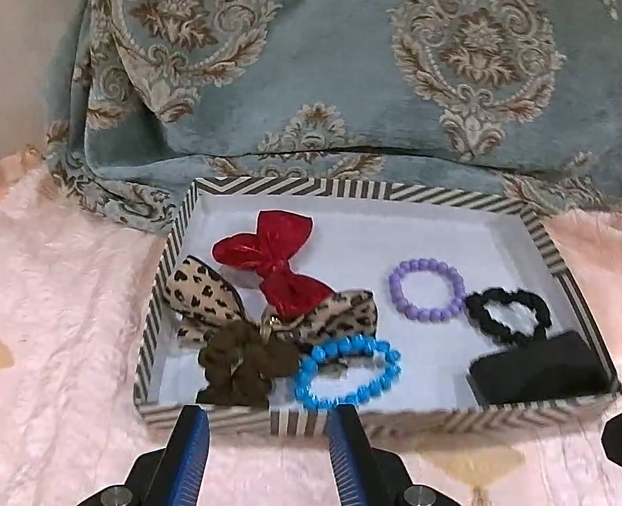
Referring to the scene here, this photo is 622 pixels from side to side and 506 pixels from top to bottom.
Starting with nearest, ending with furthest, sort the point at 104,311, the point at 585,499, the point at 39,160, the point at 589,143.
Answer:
the point at 585,499
the point at 104,311
the point at 589,143
the point at 39,160

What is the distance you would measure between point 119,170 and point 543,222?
1.474ft

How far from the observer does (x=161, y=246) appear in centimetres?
35.8

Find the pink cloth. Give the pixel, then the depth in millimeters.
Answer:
(29, 328), 278 millimeters

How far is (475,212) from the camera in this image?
1.303 feet

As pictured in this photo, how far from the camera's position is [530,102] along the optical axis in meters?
0.409

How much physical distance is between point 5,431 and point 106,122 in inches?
12.12

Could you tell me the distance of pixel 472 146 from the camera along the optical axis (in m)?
0.420

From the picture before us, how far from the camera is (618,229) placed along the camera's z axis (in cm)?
37.7

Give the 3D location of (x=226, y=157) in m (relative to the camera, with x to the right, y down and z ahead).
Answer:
(-0.086, -0.101, 0.427)

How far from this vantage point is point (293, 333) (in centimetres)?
26.4

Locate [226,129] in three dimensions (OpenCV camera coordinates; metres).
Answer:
(-0.083, -0.127, 0.412)

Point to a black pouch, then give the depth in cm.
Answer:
(538,375), 24.1 cm

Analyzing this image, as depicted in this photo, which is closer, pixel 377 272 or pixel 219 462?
pixel 219 462

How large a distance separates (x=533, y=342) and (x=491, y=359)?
0.039m

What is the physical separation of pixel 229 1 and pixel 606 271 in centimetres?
47.5

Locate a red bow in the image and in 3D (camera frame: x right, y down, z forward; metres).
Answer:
[273, 259], at (-0.028, 0.005, 0.315)

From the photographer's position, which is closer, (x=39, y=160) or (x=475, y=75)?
(x=475, y=75)

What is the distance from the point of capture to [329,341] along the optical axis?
0.878ft

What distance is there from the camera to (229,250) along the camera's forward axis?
31.4cm

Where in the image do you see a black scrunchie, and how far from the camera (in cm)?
(506,313), 31.9 cm

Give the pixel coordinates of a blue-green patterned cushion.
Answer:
(408, 18)

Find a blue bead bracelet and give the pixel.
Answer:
[346, 373]
